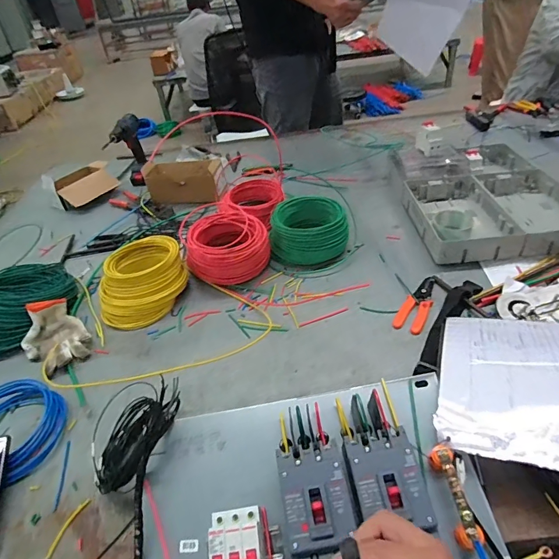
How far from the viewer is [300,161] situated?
133.0 centimetres

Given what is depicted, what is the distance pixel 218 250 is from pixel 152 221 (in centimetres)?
36.3

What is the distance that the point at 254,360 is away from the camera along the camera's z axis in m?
0.707

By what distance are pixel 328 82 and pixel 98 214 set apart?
3.397ft

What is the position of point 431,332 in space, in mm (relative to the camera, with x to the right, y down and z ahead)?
(269, 94, 705)

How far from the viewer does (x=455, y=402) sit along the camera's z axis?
0.529 m

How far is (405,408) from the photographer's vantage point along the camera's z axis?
0.543 m

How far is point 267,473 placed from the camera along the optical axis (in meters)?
0.511

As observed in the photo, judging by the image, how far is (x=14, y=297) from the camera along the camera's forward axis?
2.768ft

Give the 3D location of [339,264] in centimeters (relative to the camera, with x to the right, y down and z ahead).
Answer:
(13.4, -3.5, 89.4)

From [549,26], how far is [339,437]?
166.7cm

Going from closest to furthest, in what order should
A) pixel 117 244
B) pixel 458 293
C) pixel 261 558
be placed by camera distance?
pixel 261 558, pixel 458 293, pixel 117 244

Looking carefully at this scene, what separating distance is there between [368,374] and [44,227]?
100.9 cm

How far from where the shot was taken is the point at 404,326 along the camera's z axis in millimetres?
729

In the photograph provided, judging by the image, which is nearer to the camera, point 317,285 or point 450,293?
point 450,293

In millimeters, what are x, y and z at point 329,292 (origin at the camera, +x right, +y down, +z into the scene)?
(103, 26, 825)

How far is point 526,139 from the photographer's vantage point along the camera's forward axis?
126.7 centimetres

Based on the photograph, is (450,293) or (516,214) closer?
(450,293)

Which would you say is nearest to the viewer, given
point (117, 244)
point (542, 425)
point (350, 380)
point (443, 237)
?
point (542, 425)

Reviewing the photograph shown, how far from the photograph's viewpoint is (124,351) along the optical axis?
75.1cm

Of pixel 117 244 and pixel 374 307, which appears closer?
pixel 374 307

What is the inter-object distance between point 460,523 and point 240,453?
272 mm

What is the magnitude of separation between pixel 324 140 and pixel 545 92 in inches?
37.13
